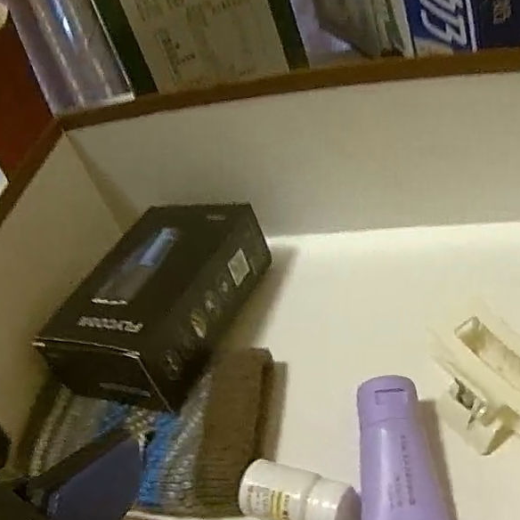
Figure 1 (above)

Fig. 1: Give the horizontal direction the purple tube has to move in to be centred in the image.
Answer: left
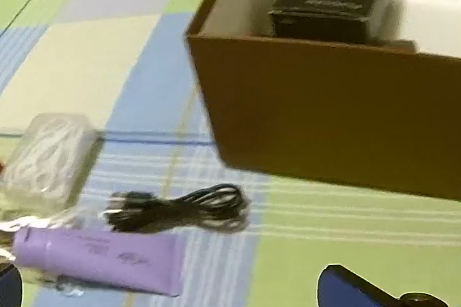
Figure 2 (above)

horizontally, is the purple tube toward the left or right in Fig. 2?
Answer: left
